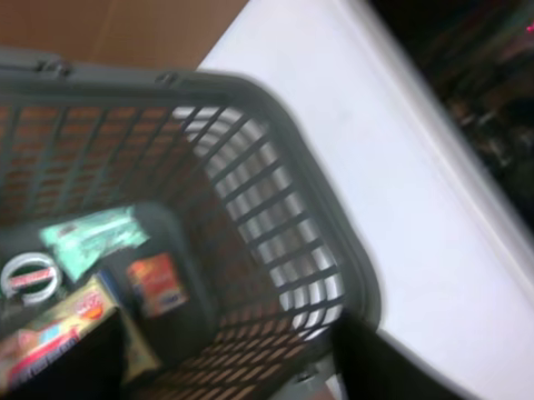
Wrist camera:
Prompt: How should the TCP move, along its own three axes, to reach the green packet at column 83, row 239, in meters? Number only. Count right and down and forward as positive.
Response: (-0.180, 0.169, 0.311)

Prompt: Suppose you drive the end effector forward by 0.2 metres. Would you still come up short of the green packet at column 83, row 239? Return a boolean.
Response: True

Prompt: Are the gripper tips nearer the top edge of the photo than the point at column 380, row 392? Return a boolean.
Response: True

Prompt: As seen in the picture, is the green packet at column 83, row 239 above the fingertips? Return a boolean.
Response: True

